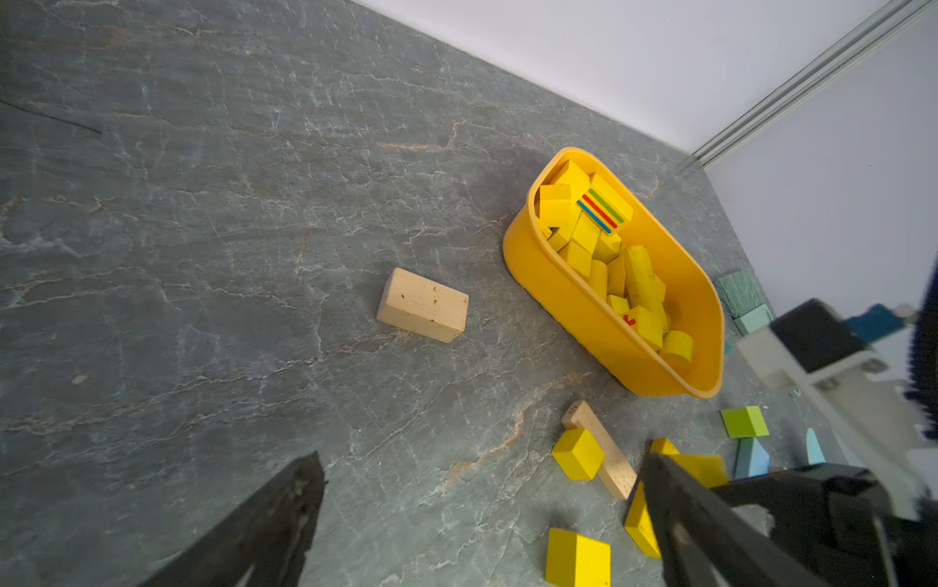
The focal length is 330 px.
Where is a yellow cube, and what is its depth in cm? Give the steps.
Location: (578, 453)
Endpoints: (561, 468), (596, 441)
Size in the image = sqrt((596 - 561)^2 + (468 - 441)^2) = 44 px
Actual size: about 3.4 cm
Distance = focal length * actual size / size in the image = 330 * 3.4 / 44 = 25.5 cm
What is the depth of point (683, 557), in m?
0.08
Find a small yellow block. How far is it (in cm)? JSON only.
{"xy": [675, 351], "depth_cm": 32.3}
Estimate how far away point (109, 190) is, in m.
0.20
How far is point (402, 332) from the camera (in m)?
0.25
